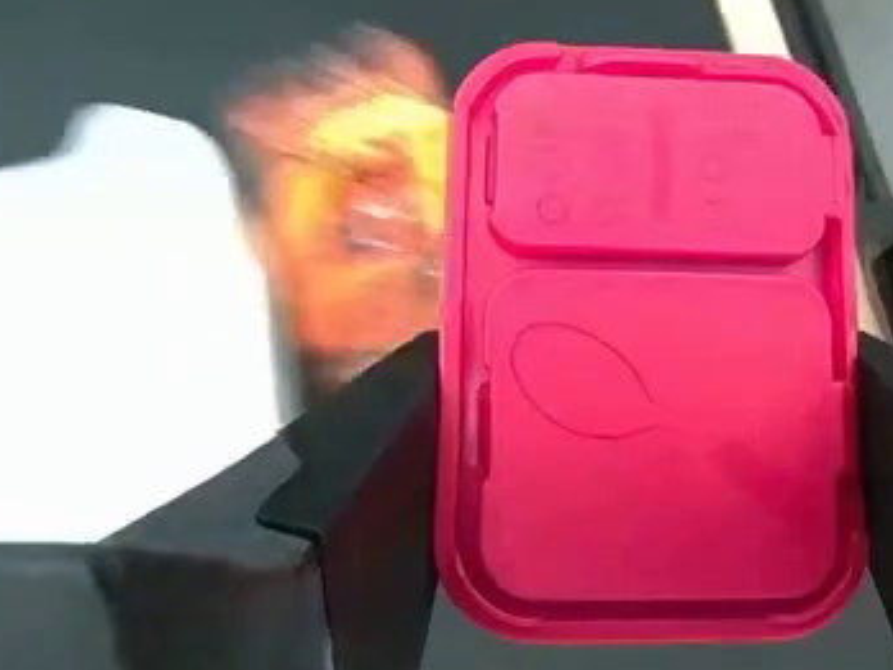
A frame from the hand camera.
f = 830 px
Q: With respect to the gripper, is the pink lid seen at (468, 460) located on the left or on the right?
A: left
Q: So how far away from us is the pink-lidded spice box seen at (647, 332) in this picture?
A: ~85 mm
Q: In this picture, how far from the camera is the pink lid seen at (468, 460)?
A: ~84 mm
